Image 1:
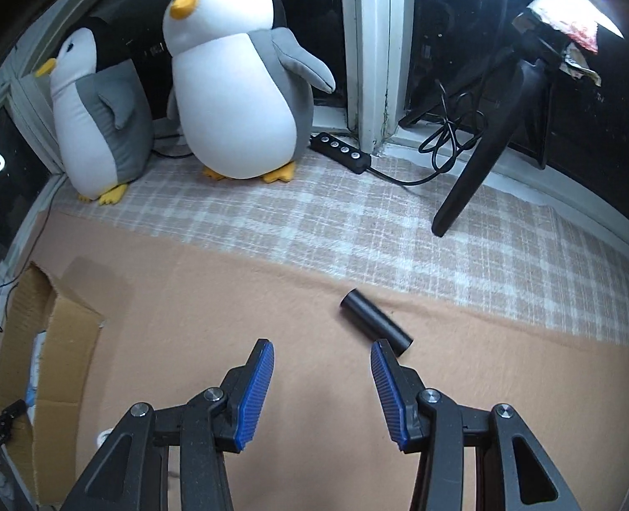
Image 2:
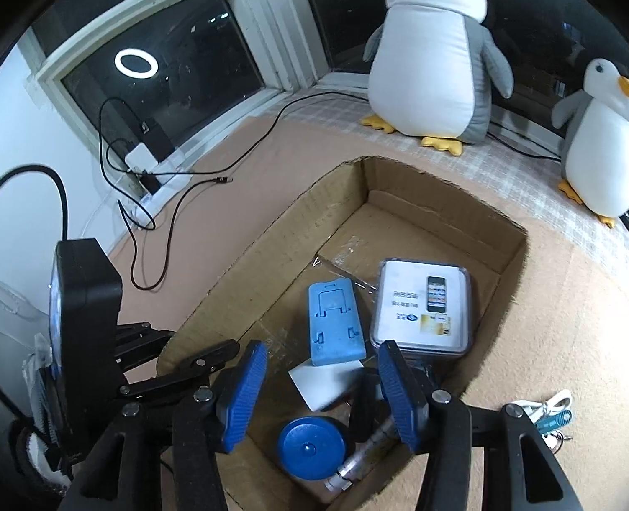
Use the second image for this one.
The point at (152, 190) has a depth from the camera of 37.8 cm.
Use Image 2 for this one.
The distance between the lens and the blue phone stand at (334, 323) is 18.2 cm.
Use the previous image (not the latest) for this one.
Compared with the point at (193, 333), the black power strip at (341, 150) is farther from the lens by 7.0 cm.
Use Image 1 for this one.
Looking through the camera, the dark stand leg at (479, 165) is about 14.8 cm away.
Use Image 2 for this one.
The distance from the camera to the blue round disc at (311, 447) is 14.1 cm.
